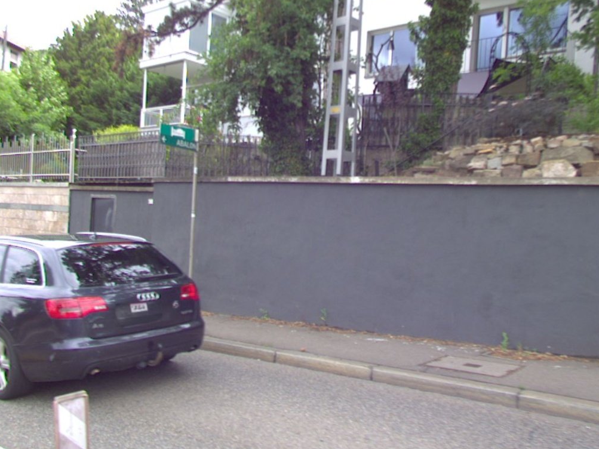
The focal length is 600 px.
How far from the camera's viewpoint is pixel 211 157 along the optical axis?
496 inches

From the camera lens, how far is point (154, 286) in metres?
4.90

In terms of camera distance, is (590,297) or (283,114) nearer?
(590,297)

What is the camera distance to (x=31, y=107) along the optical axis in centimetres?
3430

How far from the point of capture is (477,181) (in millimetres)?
6606

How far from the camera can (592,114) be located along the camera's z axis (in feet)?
26.2

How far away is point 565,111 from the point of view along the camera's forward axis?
7.34 meters

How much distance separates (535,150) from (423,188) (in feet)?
4.58

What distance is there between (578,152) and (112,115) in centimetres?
3164

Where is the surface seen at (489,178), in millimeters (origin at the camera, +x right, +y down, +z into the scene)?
(2072, -488, 6504)

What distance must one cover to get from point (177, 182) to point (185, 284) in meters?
5.16

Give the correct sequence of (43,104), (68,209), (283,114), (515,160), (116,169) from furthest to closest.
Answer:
1. (43,104)
2. (68,209)
3. (116,169)
4. (283,114)
5. (515,160)

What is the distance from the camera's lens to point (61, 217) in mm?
14651

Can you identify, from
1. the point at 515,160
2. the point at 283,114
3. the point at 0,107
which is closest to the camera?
the point at 515,160

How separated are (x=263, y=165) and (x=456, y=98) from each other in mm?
4137

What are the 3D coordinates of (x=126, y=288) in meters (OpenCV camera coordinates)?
(-1.56, 0.56, 5.39)

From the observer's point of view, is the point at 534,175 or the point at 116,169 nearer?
the point at 534,175

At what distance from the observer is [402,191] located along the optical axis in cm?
727

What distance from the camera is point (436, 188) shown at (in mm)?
6982

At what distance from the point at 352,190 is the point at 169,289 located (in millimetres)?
2918

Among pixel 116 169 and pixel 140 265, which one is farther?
pixel 116 169

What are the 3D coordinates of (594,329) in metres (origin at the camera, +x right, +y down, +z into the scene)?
(2.85, 0.99, 5.74)

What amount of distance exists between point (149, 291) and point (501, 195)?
12.8ft
